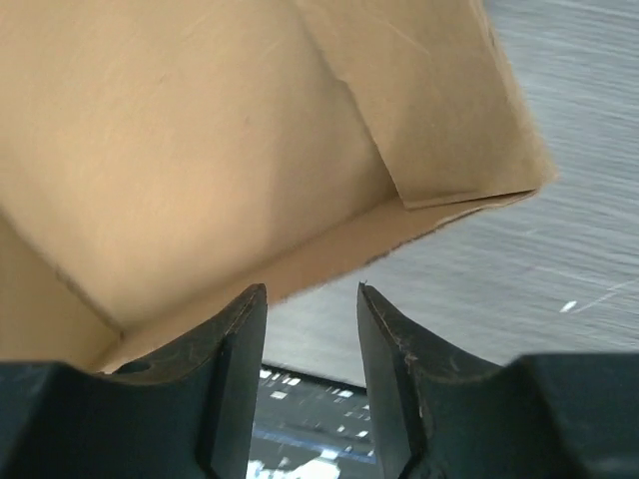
### More than 280 millimetres between the camera and the surface at (585, 29)?
No

### how far apart the surface at (466, 312) and the surface at (330, 240)
Answer in millimeters.
About 93 millimetres

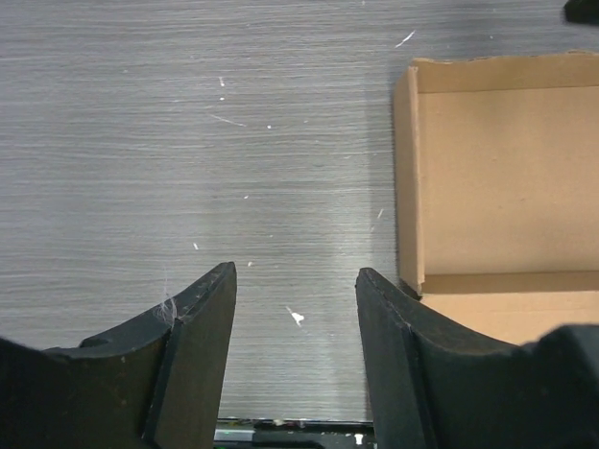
### More than 200 millimetres between the camera and the surface at (228, 194)?
Yes

### how far apart the surface at (463, 11) and the surface at (382, 314)
Answer in millimeters.
About 380 millimetres

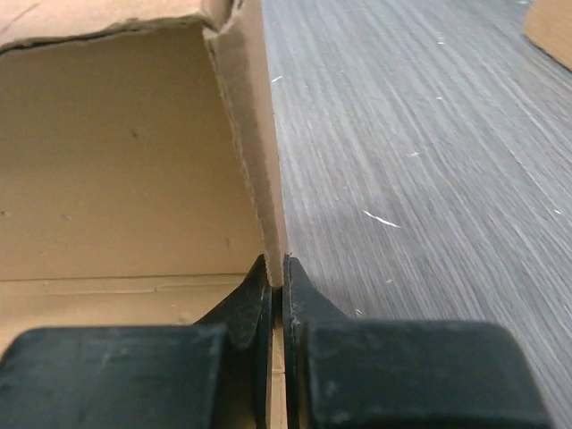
### More than 600 millimetres between the camera and the surface at (324, 59)?
No

### how far apart the surface at (525, 298) and the surface at (420, 173)
Answer in millimeters.
About 95 millimetres

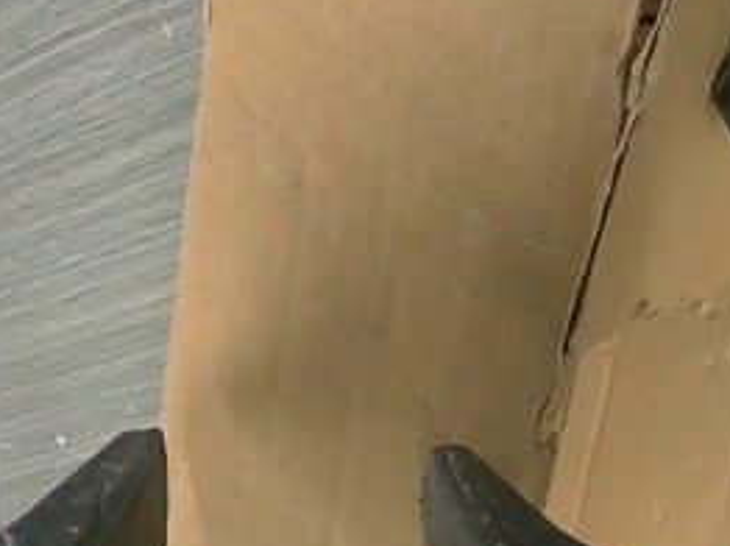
### More than 75 millimetres between the camera and the surface at (622, 221)?
Yes

### how far apart the surface at (686, 541) and the surface at (622, 221)
Answer in millimeters.
About 180 millimetres

